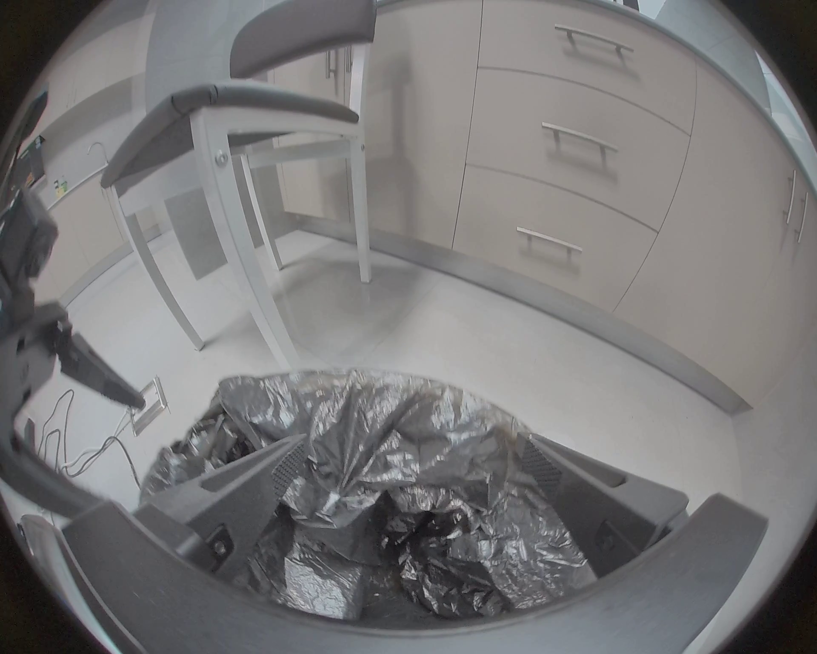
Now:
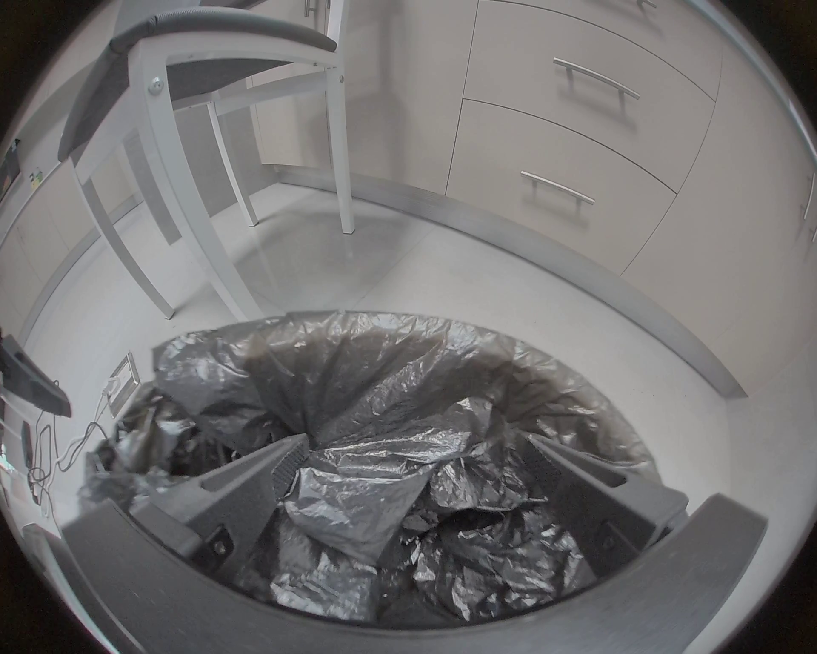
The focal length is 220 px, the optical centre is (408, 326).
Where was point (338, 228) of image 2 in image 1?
[356, 277]
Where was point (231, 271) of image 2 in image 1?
[277, 317]
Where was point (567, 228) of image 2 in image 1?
[560, 274]
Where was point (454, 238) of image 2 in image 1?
[461, 286]
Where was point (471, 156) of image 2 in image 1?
[474, 215]
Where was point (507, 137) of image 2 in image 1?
[505, 198]
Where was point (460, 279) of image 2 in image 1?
[466, 325]
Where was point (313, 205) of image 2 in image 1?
[333, 253]
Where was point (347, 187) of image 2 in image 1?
[366, 242]
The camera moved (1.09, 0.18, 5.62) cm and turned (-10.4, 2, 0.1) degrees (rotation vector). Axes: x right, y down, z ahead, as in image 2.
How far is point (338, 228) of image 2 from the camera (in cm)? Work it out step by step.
In image 1: (356, 277)
Lens distortion: small
Corrected for the turn = (356, 277) rotated by (10.4, -2, -0.1) degrees = (344, 232)
Disparity in x = 344 - 338 = 6 px, too small to triangulate
Depth ≈ 56.4 cm
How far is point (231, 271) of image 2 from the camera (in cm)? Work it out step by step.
In image 1: (277, 317)
Lens distortion: too large to triangulate
Depth ≈ 20.4 cm
